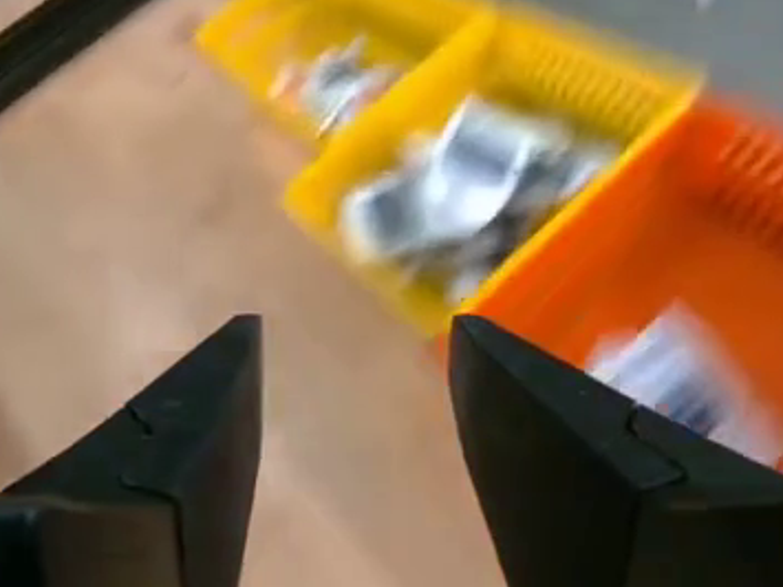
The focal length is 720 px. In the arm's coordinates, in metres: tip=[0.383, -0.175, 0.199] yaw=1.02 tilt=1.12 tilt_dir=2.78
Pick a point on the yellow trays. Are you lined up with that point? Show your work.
Yellow trays: pixel (462, 153)
Going straight down, the gripper lands: below the picture
Gap right in the picture ≈ 0.013 m
Gap up in the picture ≈ 0.180 m
Picture right, in the arm's axes = (cos(yaw), sin(yaw)) = (cos(1.02), sin(1.02)) = (0.523, 0.852)
Picture up, in the arm's axes = (-sin(yaw), cos(yaw)) = (-0.852, 0.523)
Move = gap right × picture right + gap up × picture up = 0.013 × (0.523, 0.852) + 0.180 × (-0.852, 0.523) = (-0.147, 0.105) m
Target = tip + move = (0.383, -0.175) + (-0.147, 0.105) = (0.236, -0.070) m
Length of the move = √((-0.147)² + 0.105²) = 0.181 m
Lined up (within 0.02 m)? 0.181 ≥ 0.02, so no
